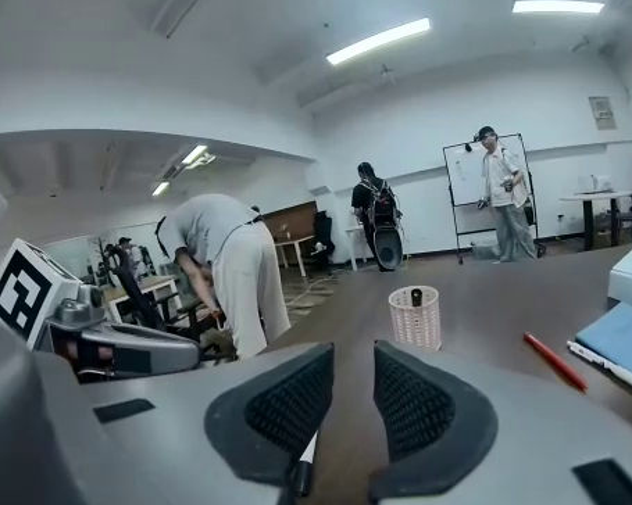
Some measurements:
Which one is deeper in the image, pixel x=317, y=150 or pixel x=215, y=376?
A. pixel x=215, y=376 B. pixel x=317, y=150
B

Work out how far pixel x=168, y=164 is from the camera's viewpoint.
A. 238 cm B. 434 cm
B

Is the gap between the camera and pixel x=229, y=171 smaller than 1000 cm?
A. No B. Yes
B

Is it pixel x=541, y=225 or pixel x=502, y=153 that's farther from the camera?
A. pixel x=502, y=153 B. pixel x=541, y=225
B

